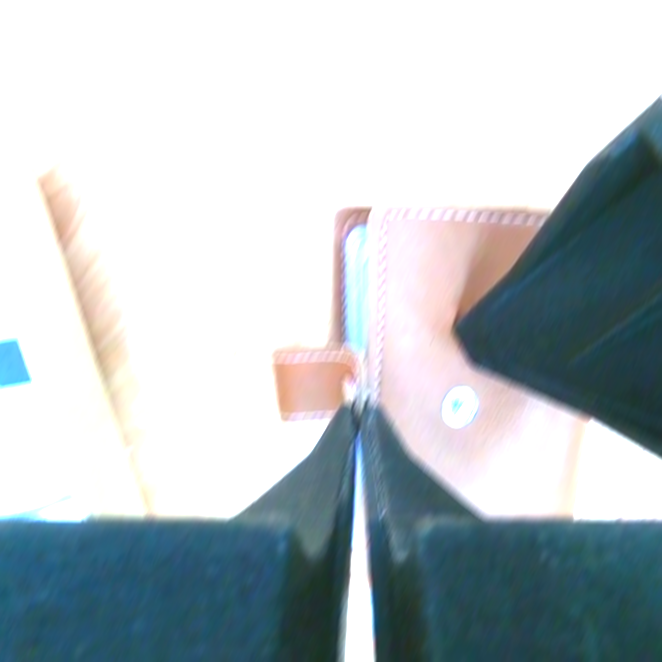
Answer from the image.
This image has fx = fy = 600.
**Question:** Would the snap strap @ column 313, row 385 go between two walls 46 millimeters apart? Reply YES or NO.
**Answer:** YES.

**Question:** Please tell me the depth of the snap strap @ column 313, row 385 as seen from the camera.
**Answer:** About 158 millimeters.

